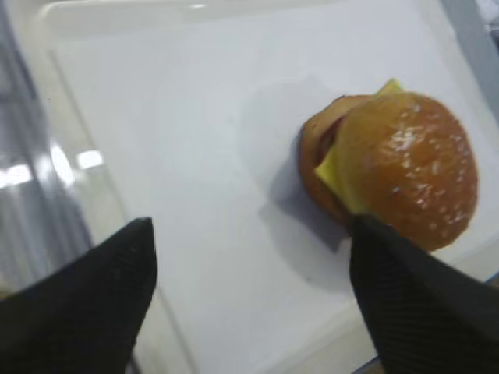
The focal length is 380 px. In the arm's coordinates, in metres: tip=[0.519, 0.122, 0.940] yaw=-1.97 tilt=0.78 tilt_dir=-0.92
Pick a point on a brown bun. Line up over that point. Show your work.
Brown bun: at (316, 128)
Going straight down, the gripper lands at: (174, 266)
Offset right in the image ~ 0.078 m
Offset up in the image ~ 0.082 m
Image right, in the arm's axes = (cos(yaw), sin(yaw)) = (cos(-1.97), sin(-1.97)) = (-0.389, -0.921)
Image up, in the arm's axes = (-sin(yaw), cos(yaw)) = (0.921, -0.389)
Move = offset right * image right + offset up * image up = 0.078 * (-0.389, -0.921) + 0.082 * (0.921, -0.389) = (0.045, -0.104) m
Target = tip + move = (0.519, 0.122) + (0.045, -0.104) = (0.564, 0.018) m
Distance to move = sqrt(0.045**2 + (-0.104)**2) = 0.113 m
Lined up before the move (within 0.02 m)? 0.113 >= 0.02, so no
